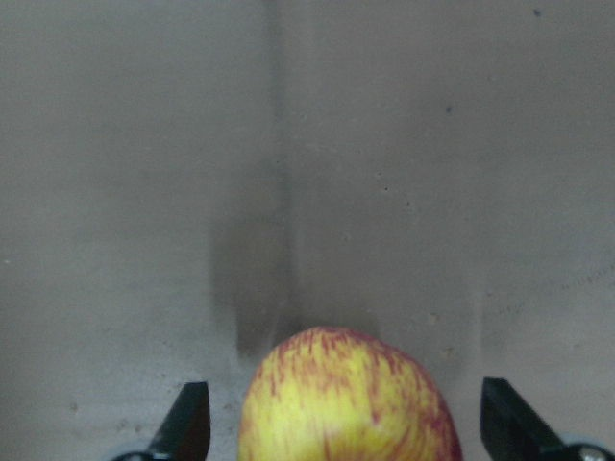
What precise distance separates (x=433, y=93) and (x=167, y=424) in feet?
0.45

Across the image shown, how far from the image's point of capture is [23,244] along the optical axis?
6.47 inches

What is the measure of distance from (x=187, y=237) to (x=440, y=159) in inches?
3.81

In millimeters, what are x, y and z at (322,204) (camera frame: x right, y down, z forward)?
(5, -10, 163)

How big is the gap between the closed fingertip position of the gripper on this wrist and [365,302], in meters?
0.03

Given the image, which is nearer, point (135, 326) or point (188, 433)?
point (188, 433)

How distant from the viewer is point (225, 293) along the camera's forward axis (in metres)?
0.17

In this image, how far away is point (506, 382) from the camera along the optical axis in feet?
0.46

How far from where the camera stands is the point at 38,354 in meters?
0.17

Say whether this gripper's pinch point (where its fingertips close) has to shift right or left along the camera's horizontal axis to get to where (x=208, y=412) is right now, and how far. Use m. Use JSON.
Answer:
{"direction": "left", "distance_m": 0.045}

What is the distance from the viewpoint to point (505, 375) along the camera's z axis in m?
0.17

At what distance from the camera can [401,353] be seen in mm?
136

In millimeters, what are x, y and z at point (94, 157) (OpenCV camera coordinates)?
(-78, -27, 163)

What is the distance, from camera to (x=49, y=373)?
0.17 meters

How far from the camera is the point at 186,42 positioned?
0.16m

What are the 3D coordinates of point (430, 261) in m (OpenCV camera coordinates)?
(0.045, 0.011, 0.165)

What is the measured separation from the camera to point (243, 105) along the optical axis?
162 mm

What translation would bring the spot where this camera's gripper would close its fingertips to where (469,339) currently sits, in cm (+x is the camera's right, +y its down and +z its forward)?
(4.8, -1.8, 0.5)

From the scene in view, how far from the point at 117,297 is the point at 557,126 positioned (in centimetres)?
17.4

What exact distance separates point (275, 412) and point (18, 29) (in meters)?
0.16

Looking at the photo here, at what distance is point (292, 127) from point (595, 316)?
0.13 m

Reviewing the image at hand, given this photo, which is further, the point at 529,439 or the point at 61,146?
the point at 61,146

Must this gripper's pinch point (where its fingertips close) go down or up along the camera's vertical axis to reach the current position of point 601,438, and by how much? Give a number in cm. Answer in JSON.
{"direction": "down", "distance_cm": 2.1}

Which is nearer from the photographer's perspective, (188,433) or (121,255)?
(188,433)

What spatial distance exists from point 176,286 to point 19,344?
0.06 metres
